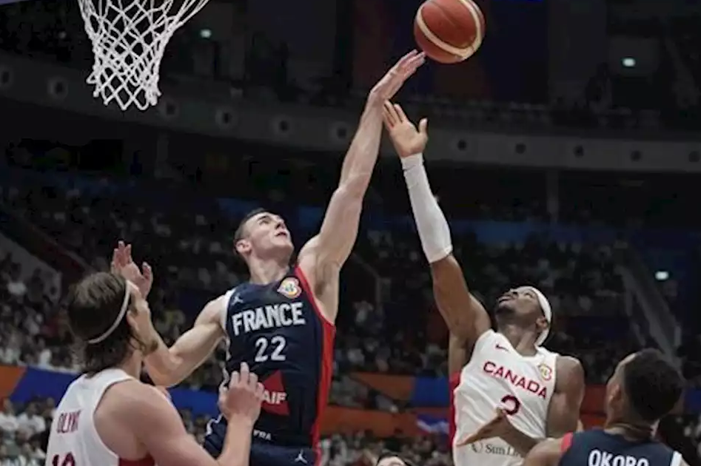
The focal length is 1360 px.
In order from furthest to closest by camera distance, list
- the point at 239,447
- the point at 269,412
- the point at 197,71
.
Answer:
the point at 197,71 > the point at 269,412 > the point at 239,447

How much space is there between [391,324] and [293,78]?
193 inches

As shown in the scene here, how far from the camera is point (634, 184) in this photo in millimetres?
25002

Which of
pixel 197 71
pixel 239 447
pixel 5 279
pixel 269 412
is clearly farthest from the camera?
pixel 197 71

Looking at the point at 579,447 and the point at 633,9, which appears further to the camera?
the point at 633,9

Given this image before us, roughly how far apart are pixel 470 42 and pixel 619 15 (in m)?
20.4

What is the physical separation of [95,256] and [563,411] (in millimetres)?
13916

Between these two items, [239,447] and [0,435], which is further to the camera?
[0,435]

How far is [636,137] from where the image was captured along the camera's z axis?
24.0m

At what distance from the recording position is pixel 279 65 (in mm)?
23562

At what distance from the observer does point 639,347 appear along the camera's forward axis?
75.5 feet

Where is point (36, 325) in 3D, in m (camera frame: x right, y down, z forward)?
(-3.92, 1.15, 17.13)

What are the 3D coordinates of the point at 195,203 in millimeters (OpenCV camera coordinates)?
(-2491, -471, 22002)

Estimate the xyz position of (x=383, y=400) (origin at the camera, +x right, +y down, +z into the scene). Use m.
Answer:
(0.49, 2.47, 20.06)

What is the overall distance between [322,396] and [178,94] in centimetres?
1672

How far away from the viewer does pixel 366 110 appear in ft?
19.1

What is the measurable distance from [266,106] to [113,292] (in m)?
19.0

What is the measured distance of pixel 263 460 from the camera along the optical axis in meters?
4.93

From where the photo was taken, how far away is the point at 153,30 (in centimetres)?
721

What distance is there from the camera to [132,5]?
732 cm

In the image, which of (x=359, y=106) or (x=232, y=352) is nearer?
(x=232, y=352)

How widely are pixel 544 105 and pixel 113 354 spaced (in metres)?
21.8

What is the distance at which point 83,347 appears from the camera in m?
3.69
